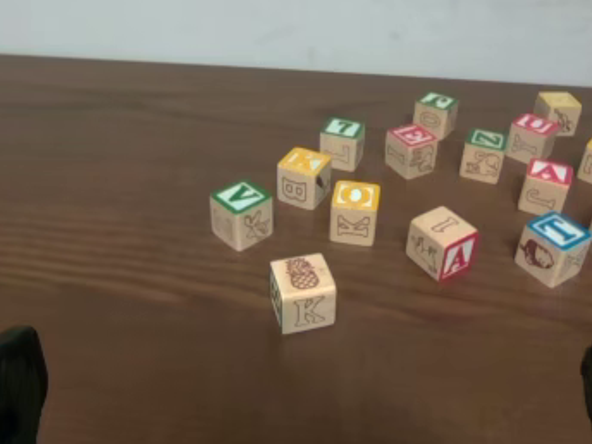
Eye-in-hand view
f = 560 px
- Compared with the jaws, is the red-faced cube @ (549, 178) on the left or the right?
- Right.
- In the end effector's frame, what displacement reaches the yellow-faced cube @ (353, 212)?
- Right 2.8 cm, down 11.4 cm and forward 23.8 cm.
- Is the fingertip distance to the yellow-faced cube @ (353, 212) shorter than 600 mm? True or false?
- True.
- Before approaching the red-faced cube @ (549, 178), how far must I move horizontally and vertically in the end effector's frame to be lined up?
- Right 16.8 cm and down 11.0 cm.
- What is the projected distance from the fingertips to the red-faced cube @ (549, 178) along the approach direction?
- 27.7 cm.
